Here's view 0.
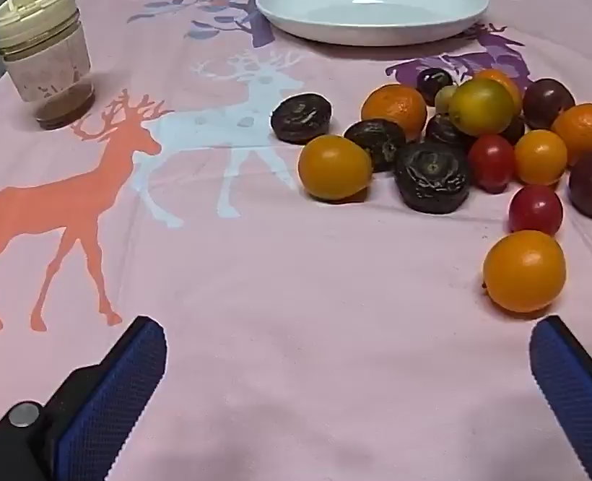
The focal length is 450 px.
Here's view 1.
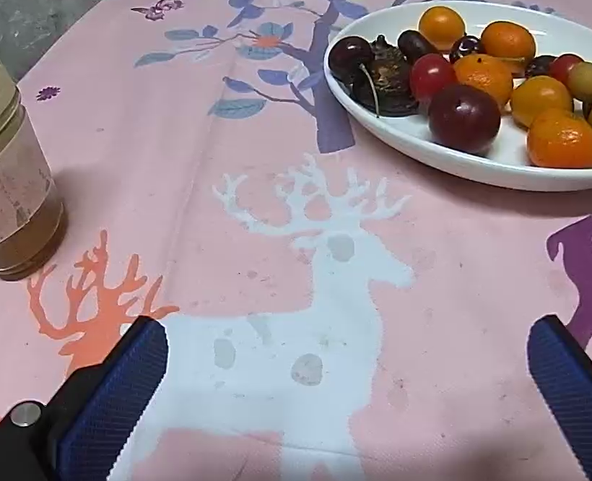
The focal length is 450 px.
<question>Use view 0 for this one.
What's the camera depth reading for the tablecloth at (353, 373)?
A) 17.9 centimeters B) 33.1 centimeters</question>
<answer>A</answer>
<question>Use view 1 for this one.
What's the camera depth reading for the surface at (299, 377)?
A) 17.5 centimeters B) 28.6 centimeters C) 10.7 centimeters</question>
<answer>A</answer>
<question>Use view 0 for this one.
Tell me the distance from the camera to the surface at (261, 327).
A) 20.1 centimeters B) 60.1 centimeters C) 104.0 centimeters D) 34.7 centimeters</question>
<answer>A</answer>
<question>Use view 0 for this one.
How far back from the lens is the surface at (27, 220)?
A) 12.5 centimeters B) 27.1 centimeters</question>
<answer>B</answer>
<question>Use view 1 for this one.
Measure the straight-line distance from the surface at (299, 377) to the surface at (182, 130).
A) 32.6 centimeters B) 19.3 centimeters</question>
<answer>B</answer>
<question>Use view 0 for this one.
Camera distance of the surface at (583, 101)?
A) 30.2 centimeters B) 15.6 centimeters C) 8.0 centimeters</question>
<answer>A</answer>
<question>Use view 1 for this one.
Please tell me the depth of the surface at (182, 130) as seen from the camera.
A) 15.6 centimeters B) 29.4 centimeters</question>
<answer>B</answer>
